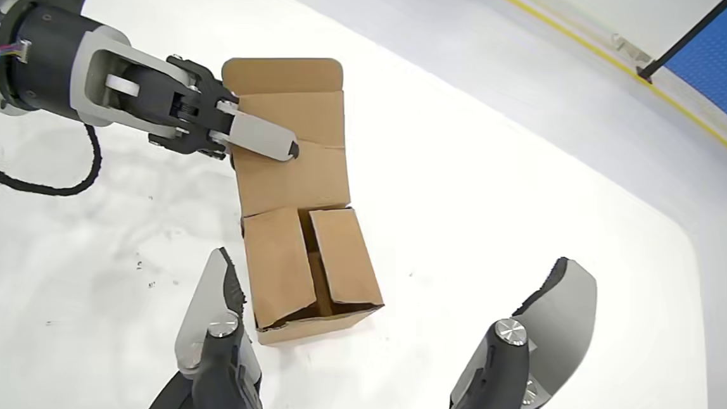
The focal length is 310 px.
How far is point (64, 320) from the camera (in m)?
0.235
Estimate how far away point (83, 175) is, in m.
0.282
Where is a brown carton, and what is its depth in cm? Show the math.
Pixel: (292, 228)
Edges: (241, 203), (348, 184)
Span in pixels = sqrt((348 - 241)**2 + (203 - 184)**2) = 109 px
Physical span ~ 7.7 cm
Depth = focal length * physical span / span in pixels = 310 * 7.7 / 109 = 21.9 cm
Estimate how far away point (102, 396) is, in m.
0.222
